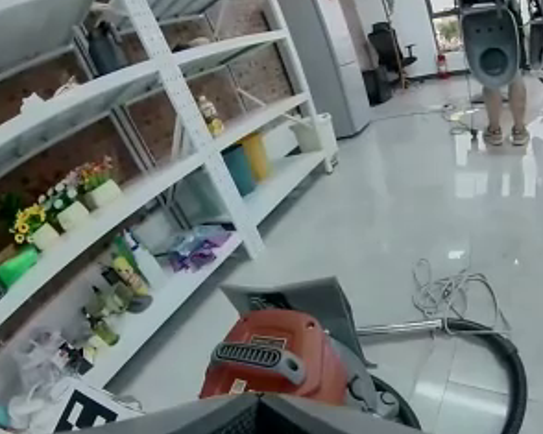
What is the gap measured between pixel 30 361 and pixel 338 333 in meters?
1.208

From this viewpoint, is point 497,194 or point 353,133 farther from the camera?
point 353,133

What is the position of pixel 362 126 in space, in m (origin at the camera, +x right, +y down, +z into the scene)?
(0.920, -0.937, 2.795)

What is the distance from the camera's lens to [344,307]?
1.678 feet

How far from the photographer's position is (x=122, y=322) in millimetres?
1024

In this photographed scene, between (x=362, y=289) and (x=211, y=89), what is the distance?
5.863ft

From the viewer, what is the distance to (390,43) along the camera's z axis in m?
4.148

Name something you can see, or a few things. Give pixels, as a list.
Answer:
- round red canister vacuum cleaner [272, 340]

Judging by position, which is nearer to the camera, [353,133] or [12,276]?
[12,276]

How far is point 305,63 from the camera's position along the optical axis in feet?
8.284

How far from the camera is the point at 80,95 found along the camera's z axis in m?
0.808

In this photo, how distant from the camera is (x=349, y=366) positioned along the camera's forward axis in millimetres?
386

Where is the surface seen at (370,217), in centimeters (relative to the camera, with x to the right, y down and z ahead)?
(49.8, -0.9, 138.4)

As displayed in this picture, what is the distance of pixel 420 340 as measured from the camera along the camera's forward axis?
0.710m

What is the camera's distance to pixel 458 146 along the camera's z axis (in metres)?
1.769

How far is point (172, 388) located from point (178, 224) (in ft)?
3.544

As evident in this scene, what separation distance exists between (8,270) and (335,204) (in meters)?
1.566

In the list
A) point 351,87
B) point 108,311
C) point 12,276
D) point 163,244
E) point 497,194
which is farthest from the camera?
point 351,87
